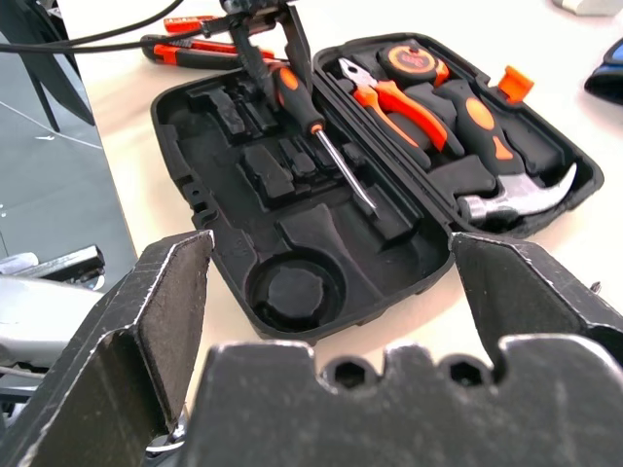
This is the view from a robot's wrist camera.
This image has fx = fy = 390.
- How far from the spot at pixel 305,283 is the spot at pixel 291,272? Answer in cm. A rough figure will do.
- 1 cm.
- Which sits further from the lens, the spot at pixel 502,39 or the spot at pixel 315,216?
- The spot at pixel 502,39.
- Depth check: which is nearer the camera, the spot at pixel 291,272 or the spot at pixel 455,106?
- The spot at pixel 291,272.
- how far is it the spot at pixel 478,325 to the spot at pixel 502,39
Answer in cm. A rough figure will do.
- 49 cm.
- Estimate the camera's range to the spot at pixel 340,247. Answer in cm. A rough figure will do.
- 24 cm.
- So how far is the spot at pixel 340,247 from the spot at pixel 315,216? Answer in cm. A rough figure will do.
- 3 cm.
- For this photo, is the spot at pixel 478,325 or the spot at pixel 305,283 closer to the camera?
- The spot at pixel 478,325.
